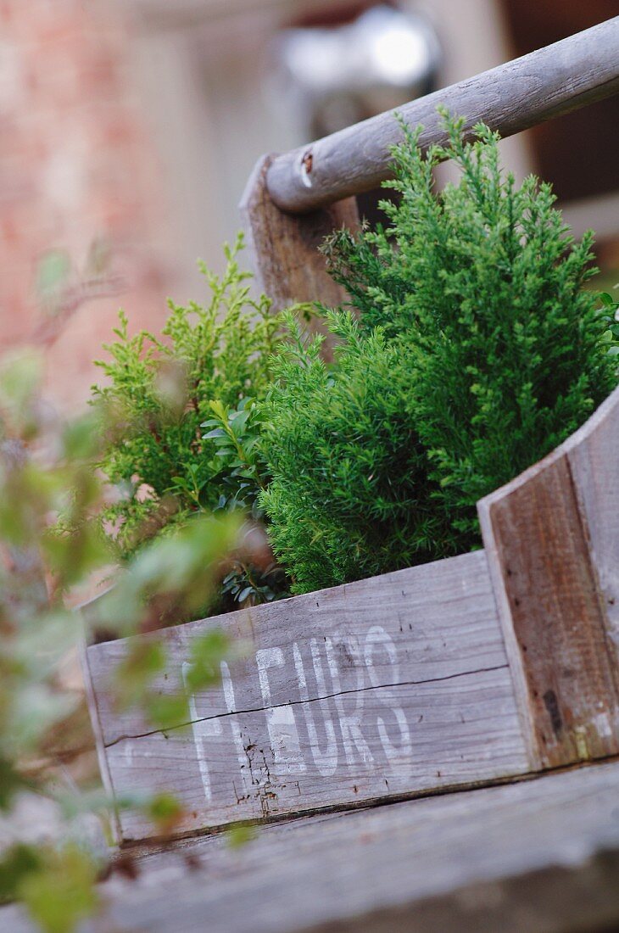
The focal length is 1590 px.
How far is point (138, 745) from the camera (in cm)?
126.4
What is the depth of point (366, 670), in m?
1.08
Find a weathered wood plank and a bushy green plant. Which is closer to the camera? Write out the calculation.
Weathered wood plank: pixel (333, 701), depth ≈ 110.2 cm
Bushy green plant: pixel (186, 405), depth ≈ 132.8 cm
Compare the depths: 110.2 < 132.8
Answer: weathered wood plank
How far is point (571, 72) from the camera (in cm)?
117.5
